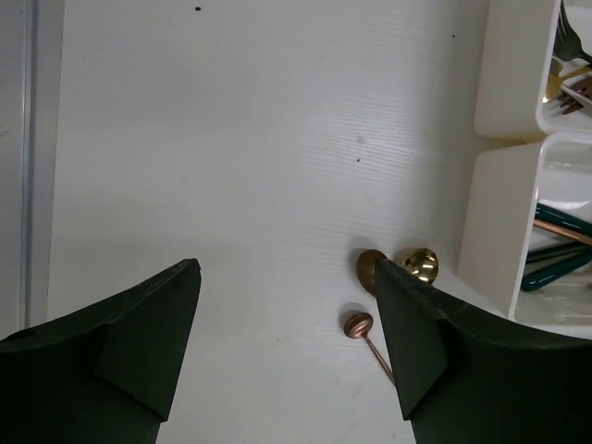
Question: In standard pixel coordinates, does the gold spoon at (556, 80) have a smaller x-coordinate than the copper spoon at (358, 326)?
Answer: no

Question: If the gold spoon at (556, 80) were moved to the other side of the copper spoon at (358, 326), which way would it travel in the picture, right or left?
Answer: left

